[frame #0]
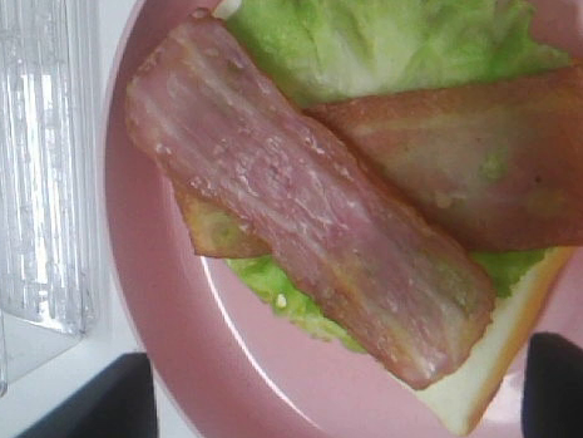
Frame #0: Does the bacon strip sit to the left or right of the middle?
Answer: Right.
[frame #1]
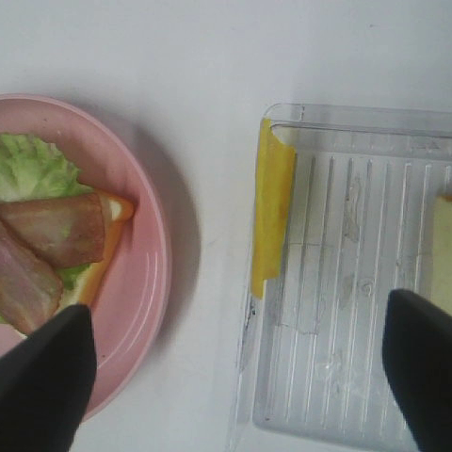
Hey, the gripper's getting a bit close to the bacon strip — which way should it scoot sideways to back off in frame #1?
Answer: Right.
